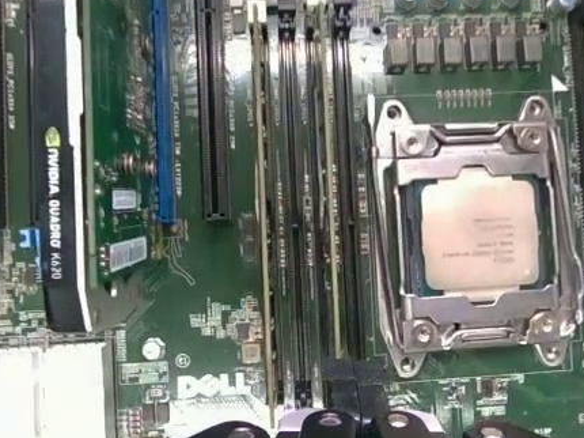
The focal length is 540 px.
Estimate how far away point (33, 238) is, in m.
0.180
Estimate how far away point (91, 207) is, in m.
0.128
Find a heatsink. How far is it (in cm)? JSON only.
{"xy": [38, 401], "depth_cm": 18.2}
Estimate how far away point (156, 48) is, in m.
0.195
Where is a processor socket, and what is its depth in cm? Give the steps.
Pixel: (474, 229)
Opposite edges: (373, 237), (572, 221)
Size in the image = sqrt((572 - 373)^2 + (237 - 221)^2) = 200 px
True size: about 7.5 cm
Depth = focal length * true size / size in the image = 540 * 7.5 / 200 = 20.2 cm
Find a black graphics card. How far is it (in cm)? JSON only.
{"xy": [57, 172], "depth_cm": 12.9}
